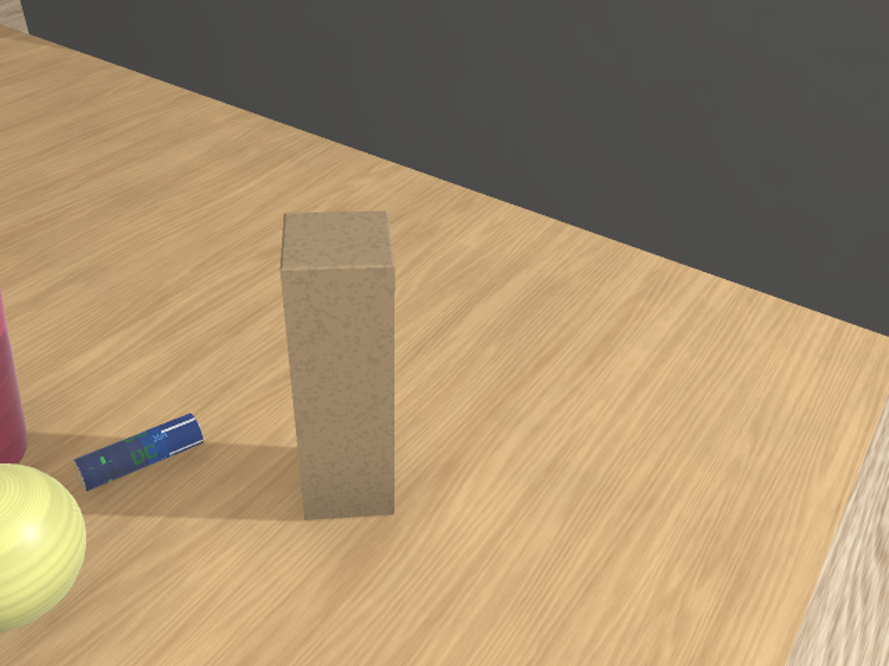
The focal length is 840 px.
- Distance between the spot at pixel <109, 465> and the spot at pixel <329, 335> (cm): 13 centimetres
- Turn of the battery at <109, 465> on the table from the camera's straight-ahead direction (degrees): 53°
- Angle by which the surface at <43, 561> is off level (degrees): 70°
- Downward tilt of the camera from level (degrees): 38°
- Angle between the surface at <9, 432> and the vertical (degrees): 7°
